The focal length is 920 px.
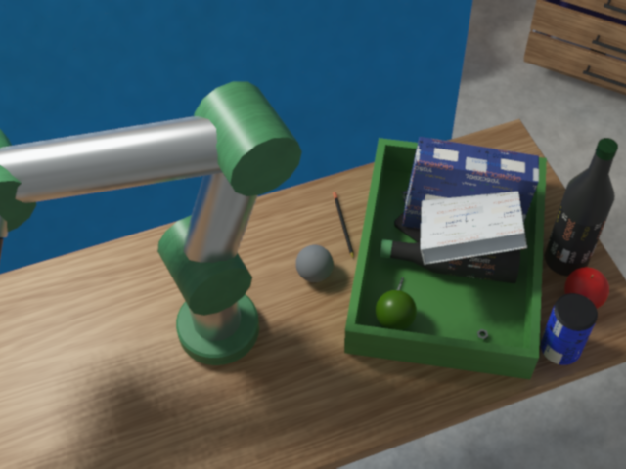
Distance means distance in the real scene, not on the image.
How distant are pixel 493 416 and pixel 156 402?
116.6cm

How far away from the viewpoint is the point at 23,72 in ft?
5.25

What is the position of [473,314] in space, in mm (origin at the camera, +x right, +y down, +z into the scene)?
(268, 133, 1528)

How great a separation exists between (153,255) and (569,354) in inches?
28.37

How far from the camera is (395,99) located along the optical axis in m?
2.01

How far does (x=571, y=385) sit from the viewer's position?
7.879 ft

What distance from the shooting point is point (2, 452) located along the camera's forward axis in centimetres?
141.4

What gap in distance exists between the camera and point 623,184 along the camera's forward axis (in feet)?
9.11

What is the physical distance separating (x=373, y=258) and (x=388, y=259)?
0.03 meters

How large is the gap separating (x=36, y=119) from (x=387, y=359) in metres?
0.78

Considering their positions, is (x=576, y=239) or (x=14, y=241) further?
(x=14, y=241)

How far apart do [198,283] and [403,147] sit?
1.732ft

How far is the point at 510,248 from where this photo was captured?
1412mm

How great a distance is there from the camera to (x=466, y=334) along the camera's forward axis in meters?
1.51

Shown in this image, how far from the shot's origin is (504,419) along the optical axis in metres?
2.35

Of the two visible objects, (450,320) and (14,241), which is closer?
(450,320)

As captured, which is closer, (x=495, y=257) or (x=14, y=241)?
(x=495, y=257)

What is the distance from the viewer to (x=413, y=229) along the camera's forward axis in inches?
63.59

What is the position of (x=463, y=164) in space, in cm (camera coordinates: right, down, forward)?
(24.3, -11.3, 148.6)

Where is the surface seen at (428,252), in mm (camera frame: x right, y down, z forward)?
(181, 28, 1433)

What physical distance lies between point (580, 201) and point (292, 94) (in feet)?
2.27
